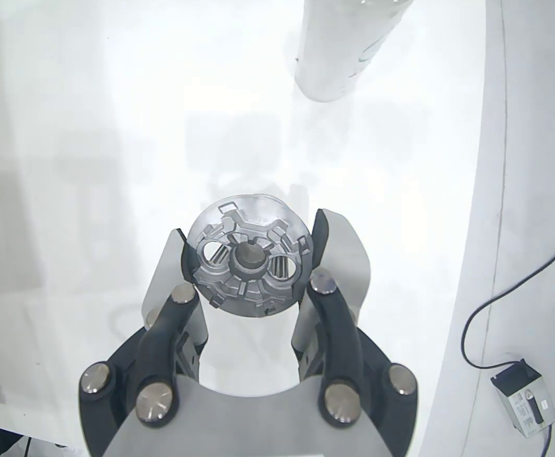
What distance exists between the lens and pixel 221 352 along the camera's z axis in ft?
0.680

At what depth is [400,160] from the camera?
17.2 cm

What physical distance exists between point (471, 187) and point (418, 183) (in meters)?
0.036

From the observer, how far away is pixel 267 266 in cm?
10.7

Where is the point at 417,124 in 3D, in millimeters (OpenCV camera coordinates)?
(92, -67, 167)

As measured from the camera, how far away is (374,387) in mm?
71

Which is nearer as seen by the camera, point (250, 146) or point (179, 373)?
point (179, 373)

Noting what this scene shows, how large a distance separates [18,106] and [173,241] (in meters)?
0.198

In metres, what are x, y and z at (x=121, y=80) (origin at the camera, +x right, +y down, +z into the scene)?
(-0.112, -0.105, 0.165)

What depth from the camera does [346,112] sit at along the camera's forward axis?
0.167 metres

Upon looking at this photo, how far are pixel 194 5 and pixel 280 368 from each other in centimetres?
27.6

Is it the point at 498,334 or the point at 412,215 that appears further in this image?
the point at 498,334

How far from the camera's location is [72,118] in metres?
0.171

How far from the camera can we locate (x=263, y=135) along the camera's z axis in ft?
0.562

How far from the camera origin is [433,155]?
171 millimetres

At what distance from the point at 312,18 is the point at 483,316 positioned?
39.20 inches

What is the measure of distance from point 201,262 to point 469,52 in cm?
21.1

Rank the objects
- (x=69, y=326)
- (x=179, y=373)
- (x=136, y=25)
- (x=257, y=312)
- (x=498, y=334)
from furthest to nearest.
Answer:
(x=498, y=334) > (x=69, y=326) > (x=136, y=25) > (x=257, y=312) > (x=179, y=373)

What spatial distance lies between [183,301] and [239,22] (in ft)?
0.582

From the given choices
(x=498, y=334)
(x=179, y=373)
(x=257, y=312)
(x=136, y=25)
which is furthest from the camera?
(x=498, y=334)

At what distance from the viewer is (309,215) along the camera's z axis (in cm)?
18.2

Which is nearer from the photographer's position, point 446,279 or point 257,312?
point 257,312

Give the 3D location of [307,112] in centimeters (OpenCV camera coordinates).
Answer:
(1.9, -7.6, 16.8)
